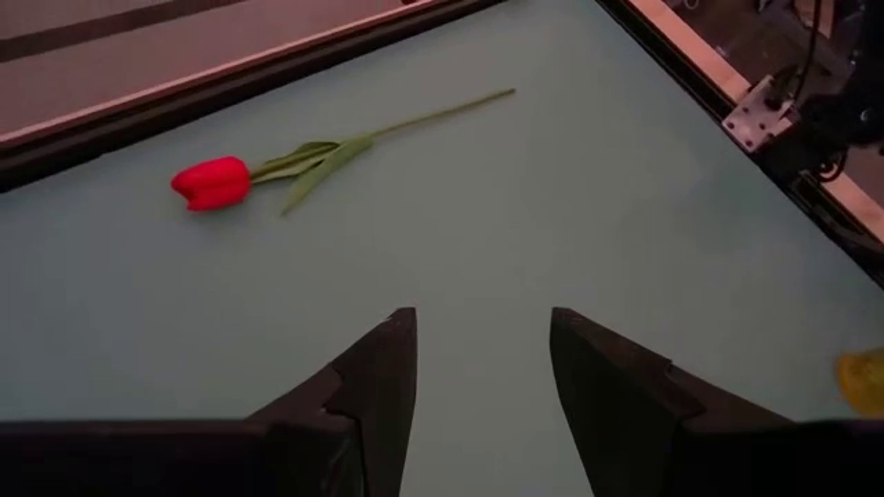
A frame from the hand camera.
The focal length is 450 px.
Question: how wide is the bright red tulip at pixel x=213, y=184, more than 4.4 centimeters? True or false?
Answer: false

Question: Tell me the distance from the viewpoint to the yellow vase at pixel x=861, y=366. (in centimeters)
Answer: 43.3 centimeters

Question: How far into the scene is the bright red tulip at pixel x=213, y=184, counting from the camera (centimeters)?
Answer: 29.5 centimeters

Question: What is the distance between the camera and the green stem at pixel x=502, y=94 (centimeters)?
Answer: 45.7 centimeters

